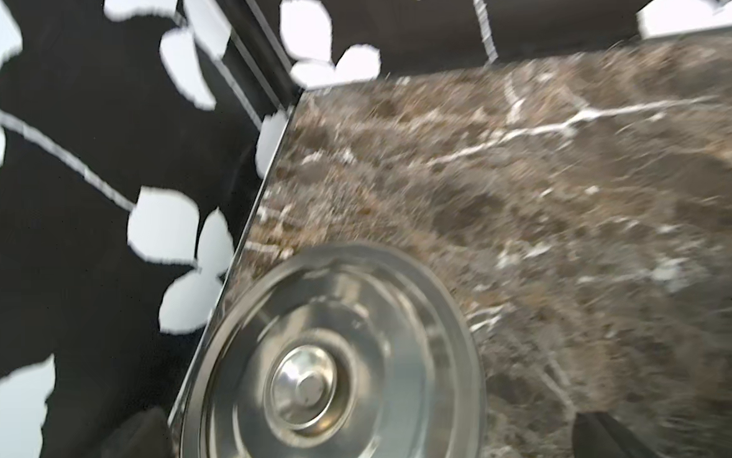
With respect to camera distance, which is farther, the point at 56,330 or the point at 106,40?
the point at 106,40

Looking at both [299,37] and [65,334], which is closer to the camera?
[65,334]

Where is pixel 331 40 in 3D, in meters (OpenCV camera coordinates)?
(-0.046, -0.236, 0.539)

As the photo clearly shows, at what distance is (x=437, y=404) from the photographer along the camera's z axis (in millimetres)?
318

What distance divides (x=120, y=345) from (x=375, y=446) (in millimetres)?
248

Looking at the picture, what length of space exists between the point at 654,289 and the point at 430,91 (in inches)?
11.81

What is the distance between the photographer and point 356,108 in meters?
0.522

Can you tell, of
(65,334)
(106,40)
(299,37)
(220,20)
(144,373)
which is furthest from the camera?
(299,37)

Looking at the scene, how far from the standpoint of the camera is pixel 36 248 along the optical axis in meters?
0.327

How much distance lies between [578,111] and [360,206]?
0.770 feet

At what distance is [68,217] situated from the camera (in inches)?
13.70

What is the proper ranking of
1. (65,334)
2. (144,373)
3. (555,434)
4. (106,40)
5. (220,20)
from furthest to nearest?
(220,20)
(144,373)
(106,40)
(65,334)
(555,434)

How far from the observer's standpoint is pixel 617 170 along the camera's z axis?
0.356m

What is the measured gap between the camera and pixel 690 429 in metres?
0.262

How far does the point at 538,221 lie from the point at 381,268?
0.144 meters

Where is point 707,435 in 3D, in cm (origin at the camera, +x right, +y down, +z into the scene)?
(20.5, 11.4, 25.8)

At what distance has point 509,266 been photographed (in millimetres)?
351

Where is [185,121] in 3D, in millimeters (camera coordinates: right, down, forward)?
(-201, -113, 460)

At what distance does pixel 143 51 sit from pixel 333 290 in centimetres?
29.4

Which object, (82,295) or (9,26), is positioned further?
(82,295)

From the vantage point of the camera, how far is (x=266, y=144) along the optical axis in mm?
588

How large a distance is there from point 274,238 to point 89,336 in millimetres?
182

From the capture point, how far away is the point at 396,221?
1.358 ft
